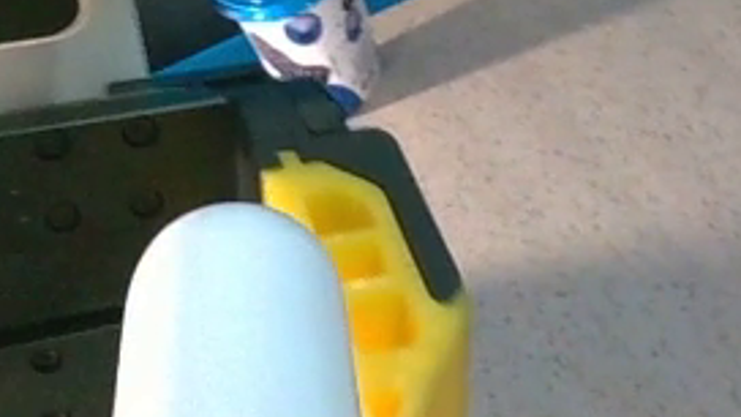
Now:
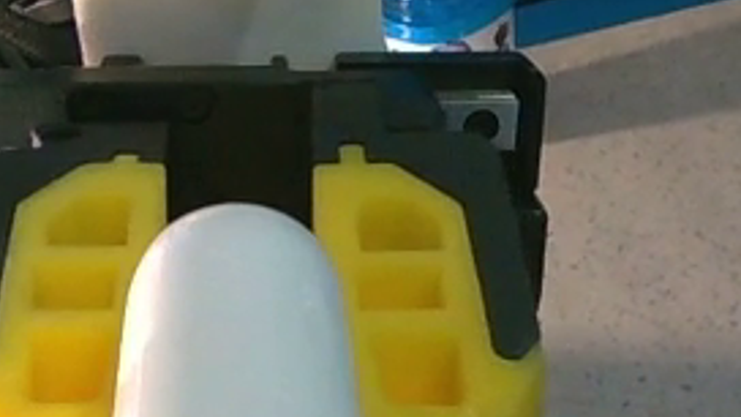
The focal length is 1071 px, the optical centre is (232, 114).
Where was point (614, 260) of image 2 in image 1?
[484, 191]
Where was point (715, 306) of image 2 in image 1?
[578, 215]
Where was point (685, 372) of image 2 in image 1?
[557, 280]
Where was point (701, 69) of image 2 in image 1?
out of view
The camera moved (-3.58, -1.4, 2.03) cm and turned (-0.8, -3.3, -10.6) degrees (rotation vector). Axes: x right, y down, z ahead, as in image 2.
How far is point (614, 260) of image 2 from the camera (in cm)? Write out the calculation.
In image 1: (484, 191)
Lens distortion: small
With the camera's turn undone = (484, 191) rotated by (0.8, 3.3, 10.6) degrees = (532, 228)
Disparity in x = 532 - 614 = -82 px
Pixels from centre = 532 - 232 = 300 px
Depth = (focal length × move right - pixels from centre × move ahead) / disparity = (1071 × (-3.58) - 300 × 2.03) / (-82) = (-3834.18 - 609) / (-82) = -4443.18 / (-82) = 54.2 cm
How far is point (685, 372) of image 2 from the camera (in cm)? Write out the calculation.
In image 1: (557, 280)
Lens distortion: small
With the camera's turn undone = (557, 280) rotated by (0.8, 3.3, 10.6) degrees = (589, 331)
Disparity in x = 589 - 685 = -96 px
Pixels from centre = 589 - 232 = 357 px
Depth = (focal length × move right - pixels from centre × move ahead) / disparity = (1071 × (-3.58) - 357 × 2.03) / (-96) = (-3834.18 - 724.71) / (-96) = -4558.89 / (-96) = 47.5 cm
